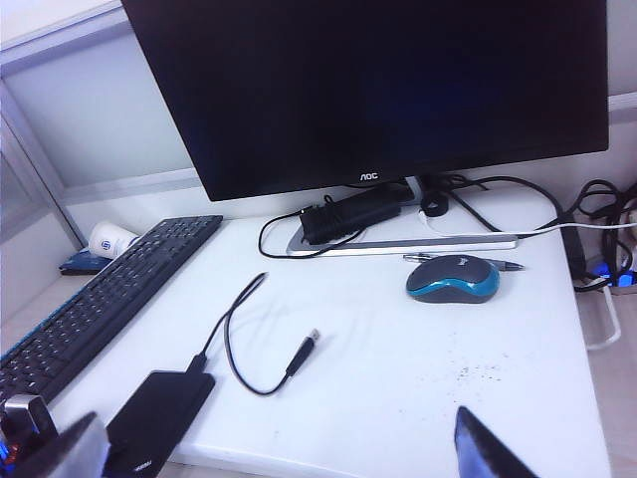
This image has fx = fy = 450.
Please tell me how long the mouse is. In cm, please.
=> 9.6
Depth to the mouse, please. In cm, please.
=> 47.3
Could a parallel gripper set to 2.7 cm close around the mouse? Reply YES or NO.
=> NO
